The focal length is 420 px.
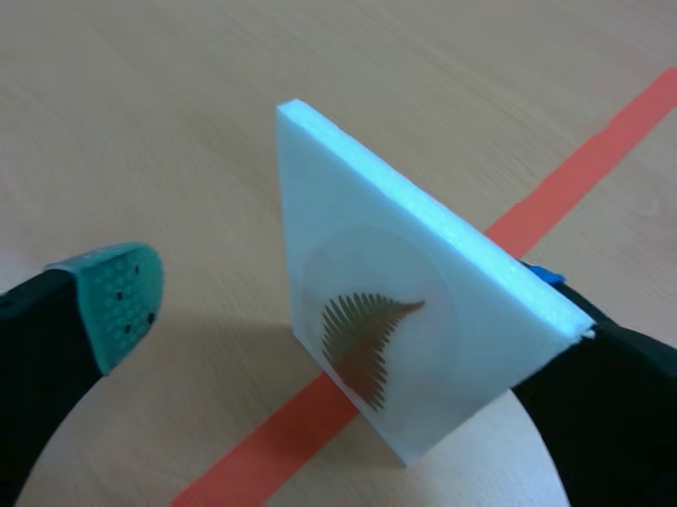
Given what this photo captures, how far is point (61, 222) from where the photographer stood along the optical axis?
0.644 feet

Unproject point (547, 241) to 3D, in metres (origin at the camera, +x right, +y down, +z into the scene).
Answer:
(0.100, -0.005, 0.203)

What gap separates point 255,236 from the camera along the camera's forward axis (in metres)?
0.20

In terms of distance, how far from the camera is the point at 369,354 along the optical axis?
118 millimetres

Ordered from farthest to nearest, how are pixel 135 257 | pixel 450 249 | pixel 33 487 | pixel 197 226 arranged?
1. pixel 197 226
2. pixel 33 487
3. pixel 135 257
4. pixel 450 249

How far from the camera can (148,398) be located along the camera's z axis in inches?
6.17

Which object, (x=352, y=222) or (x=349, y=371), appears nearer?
(x=352, y=222)

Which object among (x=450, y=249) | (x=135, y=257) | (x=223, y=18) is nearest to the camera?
(x=450, y=249)

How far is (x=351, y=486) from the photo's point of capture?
14.5 cm

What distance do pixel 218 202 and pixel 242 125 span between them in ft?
0.18

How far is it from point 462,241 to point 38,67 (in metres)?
0.30

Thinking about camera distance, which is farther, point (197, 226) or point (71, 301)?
point (197, 226)

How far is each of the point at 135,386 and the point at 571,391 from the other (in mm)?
150

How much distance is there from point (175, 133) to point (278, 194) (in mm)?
74

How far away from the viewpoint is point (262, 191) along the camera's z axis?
0.21 m

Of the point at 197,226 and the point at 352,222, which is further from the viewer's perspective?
the point at 197,226

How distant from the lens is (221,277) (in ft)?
0.61

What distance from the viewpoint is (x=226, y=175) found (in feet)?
0.71

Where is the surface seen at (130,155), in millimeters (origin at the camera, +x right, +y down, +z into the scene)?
(-115, -51, 220)

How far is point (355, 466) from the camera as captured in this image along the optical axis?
5.86 inches

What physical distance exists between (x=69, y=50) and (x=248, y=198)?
17.7 centimetres

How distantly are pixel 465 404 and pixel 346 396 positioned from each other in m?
0.08

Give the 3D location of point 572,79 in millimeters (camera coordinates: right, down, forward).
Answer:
(151, -114, 271)
